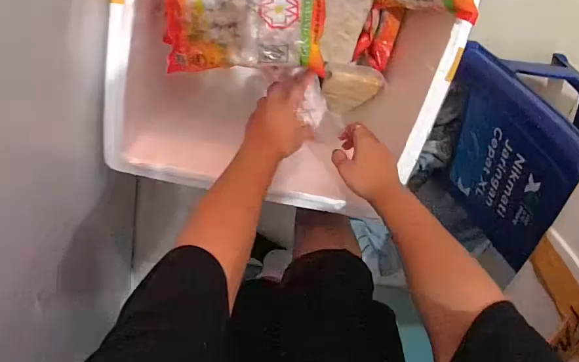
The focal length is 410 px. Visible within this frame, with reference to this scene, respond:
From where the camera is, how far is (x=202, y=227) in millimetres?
379

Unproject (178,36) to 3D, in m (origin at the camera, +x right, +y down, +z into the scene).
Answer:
(-0.145, -0.192, 0.499)

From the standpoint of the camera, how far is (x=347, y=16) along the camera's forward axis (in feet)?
1.76

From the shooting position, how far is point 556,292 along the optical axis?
0.42 meters

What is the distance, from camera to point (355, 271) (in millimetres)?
632

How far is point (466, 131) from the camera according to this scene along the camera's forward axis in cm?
79.4

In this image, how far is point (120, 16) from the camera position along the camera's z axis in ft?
1.35

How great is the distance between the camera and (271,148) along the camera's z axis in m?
0.47

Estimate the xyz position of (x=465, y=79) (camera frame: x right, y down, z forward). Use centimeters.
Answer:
(38.1, -21.0, 78.6)

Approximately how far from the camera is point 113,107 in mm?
482

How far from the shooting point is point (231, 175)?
17.16 inches
